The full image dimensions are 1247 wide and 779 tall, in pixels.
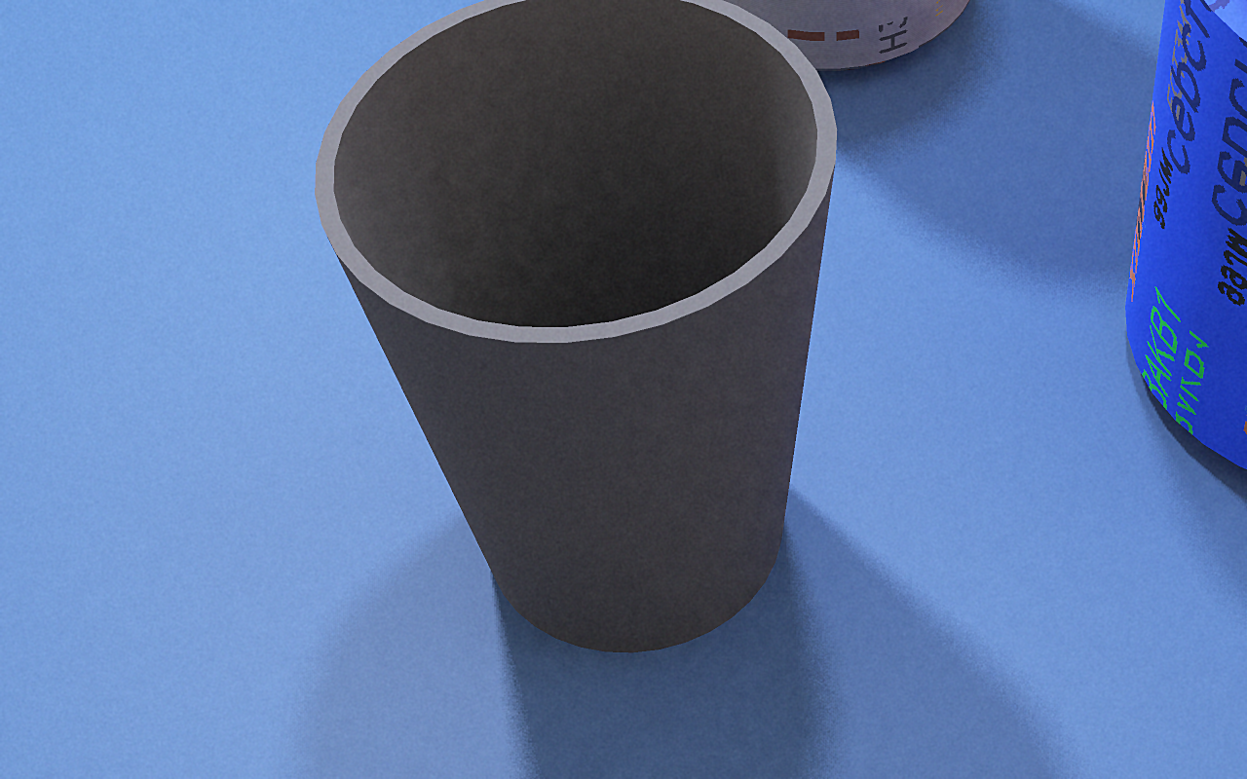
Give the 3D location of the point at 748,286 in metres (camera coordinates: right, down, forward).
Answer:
(0.018, -0.015, 0.298)

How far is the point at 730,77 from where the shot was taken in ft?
1.13

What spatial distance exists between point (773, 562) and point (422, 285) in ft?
0.28

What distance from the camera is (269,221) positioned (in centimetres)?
46.1

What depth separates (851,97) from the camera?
46.8cm

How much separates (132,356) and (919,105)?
0.18 metres

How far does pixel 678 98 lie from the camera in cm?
35.4

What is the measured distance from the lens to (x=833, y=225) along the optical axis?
17.43 inches

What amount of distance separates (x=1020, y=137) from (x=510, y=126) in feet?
0.47

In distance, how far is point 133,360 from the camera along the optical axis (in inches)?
17.21

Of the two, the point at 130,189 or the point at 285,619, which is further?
the point at 130,189

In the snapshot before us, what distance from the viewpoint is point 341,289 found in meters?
0.45

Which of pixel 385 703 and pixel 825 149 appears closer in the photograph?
pixel 825 149

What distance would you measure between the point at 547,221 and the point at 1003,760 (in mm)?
126

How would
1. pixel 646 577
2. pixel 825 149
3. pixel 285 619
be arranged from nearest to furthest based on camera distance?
pixel 825 149 → pixel 646 577 → pixel 285 619

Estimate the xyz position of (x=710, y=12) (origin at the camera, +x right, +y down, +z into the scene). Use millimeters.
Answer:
(14, -62, 338)

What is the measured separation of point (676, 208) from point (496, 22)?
50 millimetres

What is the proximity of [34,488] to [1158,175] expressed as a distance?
0.752 feet

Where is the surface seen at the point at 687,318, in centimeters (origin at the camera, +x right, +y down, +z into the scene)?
(0.9, -1.0, 29.5)

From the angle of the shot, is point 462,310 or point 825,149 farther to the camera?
point 462,310

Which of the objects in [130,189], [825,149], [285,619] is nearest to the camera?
[825,149]

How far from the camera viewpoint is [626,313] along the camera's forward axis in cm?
39.1

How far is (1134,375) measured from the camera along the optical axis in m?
0.41
